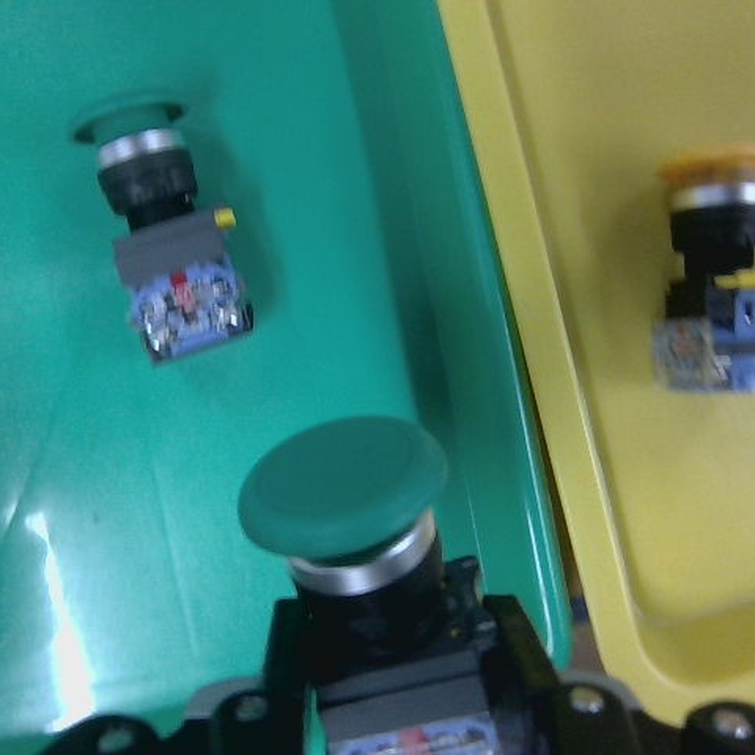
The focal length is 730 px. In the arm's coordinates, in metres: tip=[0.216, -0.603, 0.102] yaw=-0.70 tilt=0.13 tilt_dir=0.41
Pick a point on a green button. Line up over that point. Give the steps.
Green button: pixel (340, 488)
Spot straight below the gripper: (360, 543)
Gap right in the picture ≈ -0.012 m
Gap up in the picture ≈ 0.037 m
Picture right, in the arm's axes = (cos(yaw), sin(yaw)) = (cos(-0.70), sin(-0.70)) = (0.765, -0.644)
Picture up, in the arm's axes = (-sin(yaw), cos(yaw)) = (0.644, 0.765)
Move = gap right × picture right + gap up × picture up = -0.012 × (0.765, -0.644) + 0.037 × (0.644, 0.765) = (0.015, 0.036) m
Target = tip + move = (0.216, -0.603) + (0.015, 0.036) = (0.231, -0.567) m
Distance to move = √(0.015² + 0.036²) = 0.039 m
Lined up before the move (within 0.02 m)? 0.039 ≥ 0.02, so no
